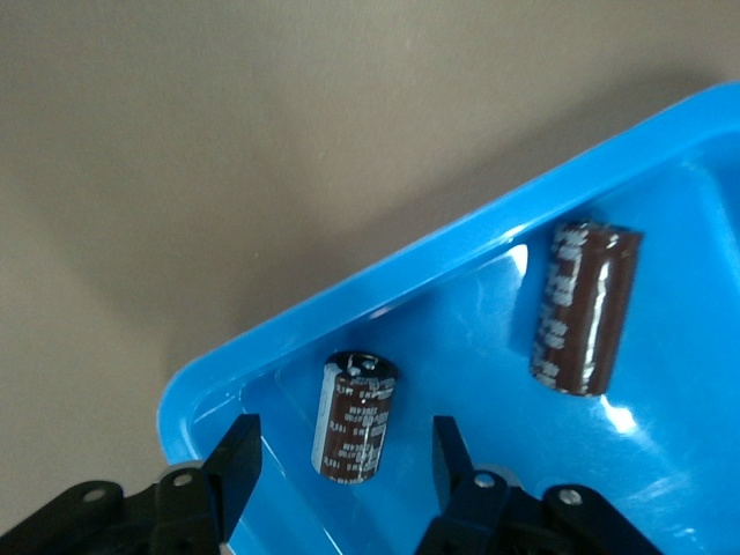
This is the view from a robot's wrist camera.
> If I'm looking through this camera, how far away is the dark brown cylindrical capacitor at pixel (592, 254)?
Looks like 6.0 inches.
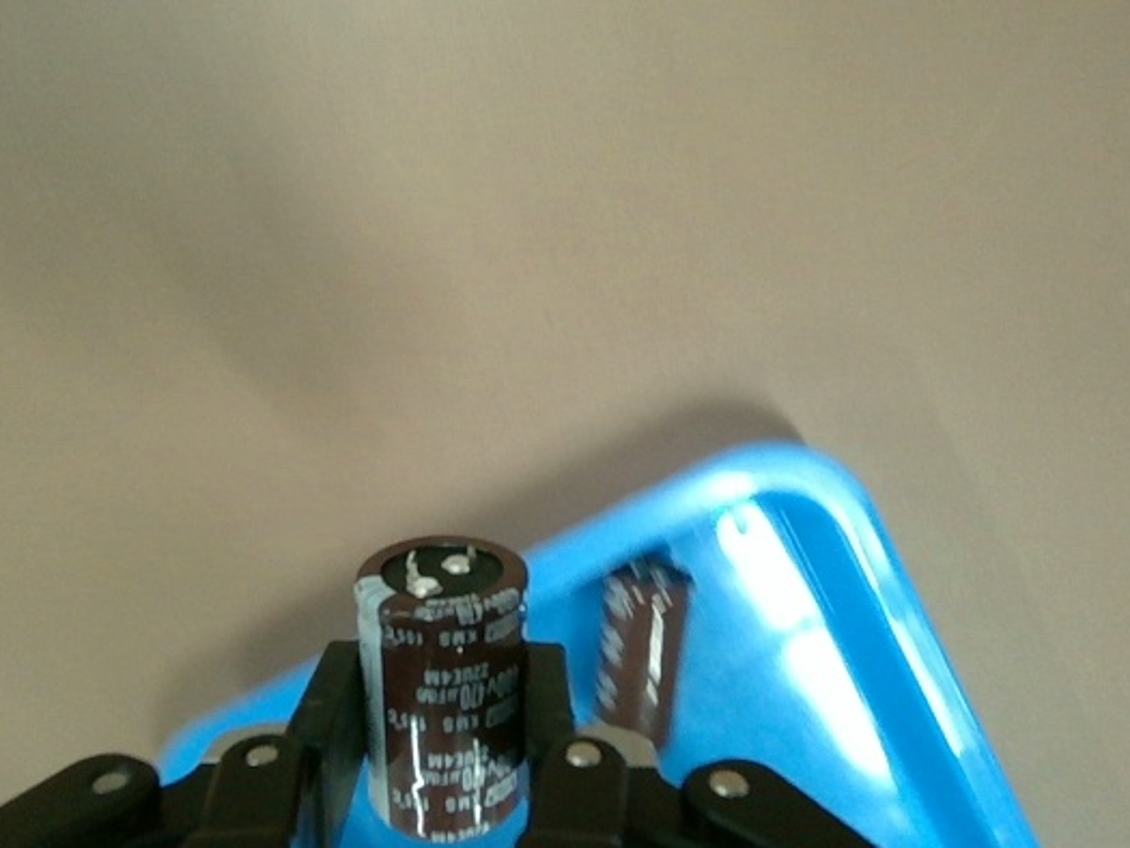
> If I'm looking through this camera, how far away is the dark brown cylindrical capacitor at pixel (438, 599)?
Looks like 5.4 inches.
